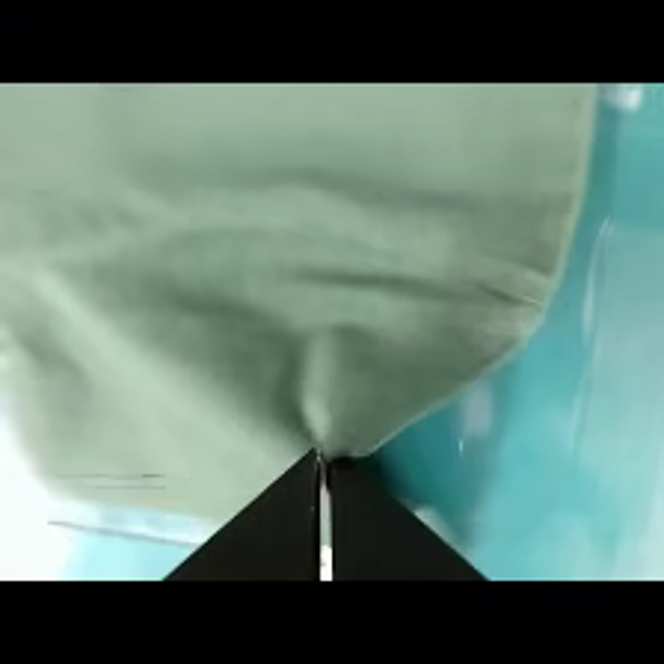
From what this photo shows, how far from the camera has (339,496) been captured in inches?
5.44

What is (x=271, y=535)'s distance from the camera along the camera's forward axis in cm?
11.9

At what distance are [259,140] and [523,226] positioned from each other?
0.254 feet

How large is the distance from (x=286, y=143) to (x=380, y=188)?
0.03 m

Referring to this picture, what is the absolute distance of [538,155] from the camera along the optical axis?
18.0cm

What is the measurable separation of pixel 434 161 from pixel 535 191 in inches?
1.11

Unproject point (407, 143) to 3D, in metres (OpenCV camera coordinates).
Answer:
(0.032, -0.061, 0.184)

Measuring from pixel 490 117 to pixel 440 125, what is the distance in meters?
0.01

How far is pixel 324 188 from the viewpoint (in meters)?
0.19

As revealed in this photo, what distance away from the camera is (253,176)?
19.8 centimetres

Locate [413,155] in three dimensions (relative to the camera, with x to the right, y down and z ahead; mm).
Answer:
(34, -58, 185)

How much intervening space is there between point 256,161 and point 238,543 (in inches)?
4.72

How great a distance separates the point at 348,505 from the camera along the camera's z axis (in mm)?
133

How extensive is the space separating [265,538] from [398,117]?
0.395 ft

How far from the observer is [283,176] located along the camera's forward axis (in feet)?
0.64

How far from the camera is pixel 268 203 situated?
199 mm

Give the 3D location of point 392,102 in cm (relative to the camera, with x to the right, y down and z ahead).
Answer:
(2.8, -7.1, 18.0)

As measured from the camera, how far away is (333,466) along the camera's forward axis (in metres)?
0.15
